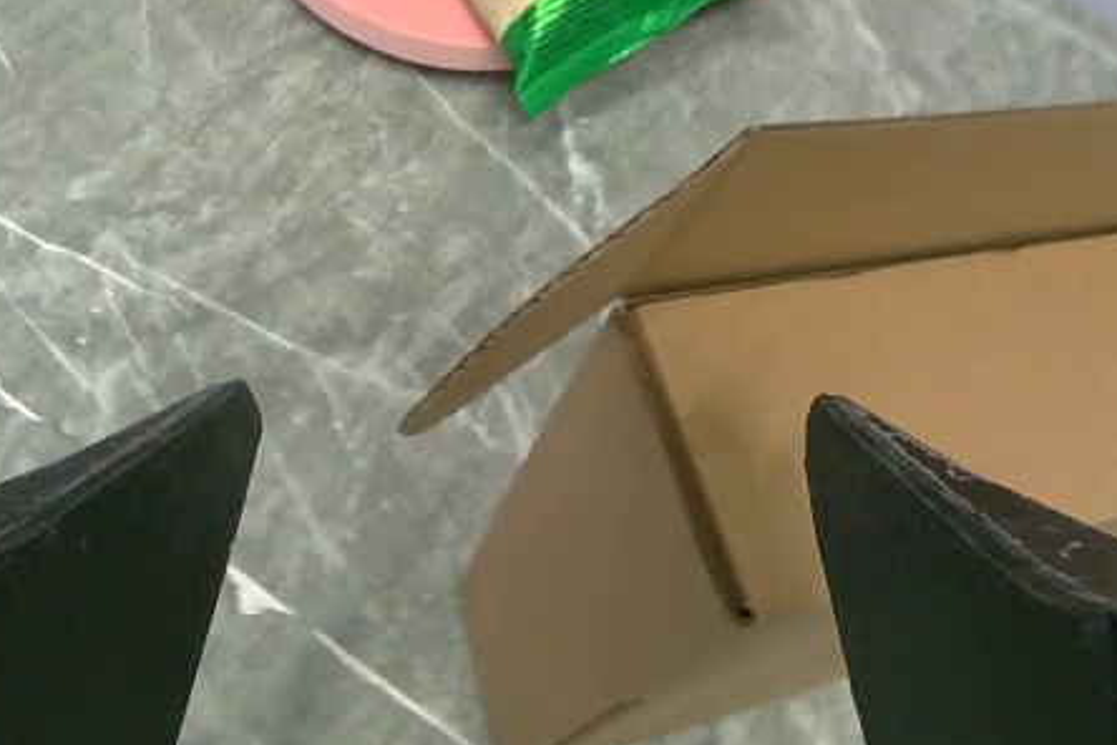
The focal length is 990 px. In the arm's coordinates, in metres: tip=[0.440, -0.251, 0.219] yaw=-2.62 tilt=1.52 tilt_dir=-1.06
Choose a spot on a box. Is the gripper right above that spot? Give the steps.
Box: pixel (1108, 303)
Spot straight below the gripper: (408, 726)
Gap right in the picture ≈ 0.128 m
Gap up in the picture ≈ 0.052 m
Picture right, in the arm's axes = (cos(yaw), sin(yaw)) = (cos(-2.62), sin(-2.62)) = (-0.867, -0.498)
Picture up, in the arm's axes = (-sin(yaw), cos(yaw)) = (0.498, -0.867)
Move = gap right × picture right + gap up × picture up = 0.128 × (-0.867, -0.498) + 0.052 × (0.498, -0.867) = (-0.085, -0.109) m
Goal = tip + move = (0.440, -0.251) + (-0.085, -0.109) = (0.355, -0.360) m
Distance to move = √((-0.085)² + (-0.109)²) = 0.138 m
Lined up (within 0.02 m)? 0.138 ≥ 0.02, so no
